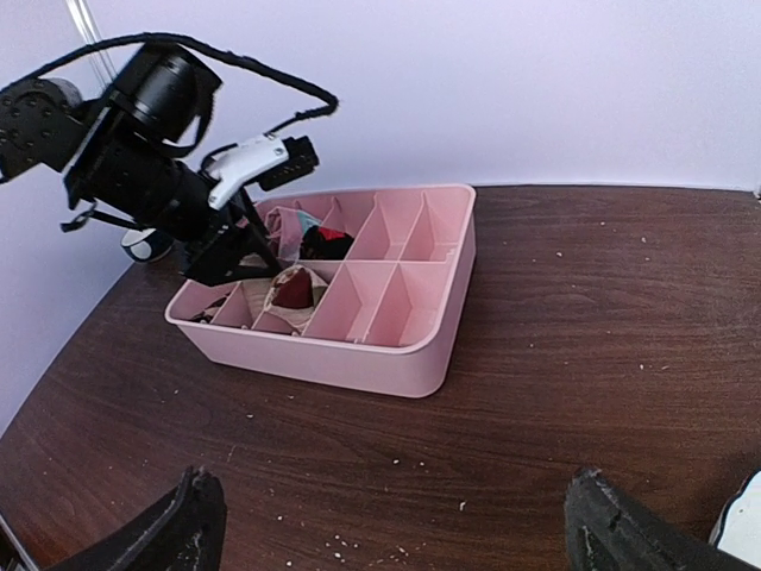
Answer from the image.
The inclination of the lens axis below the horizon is 40 degrees.
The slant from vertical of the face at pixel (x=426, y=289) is 11 degrees.
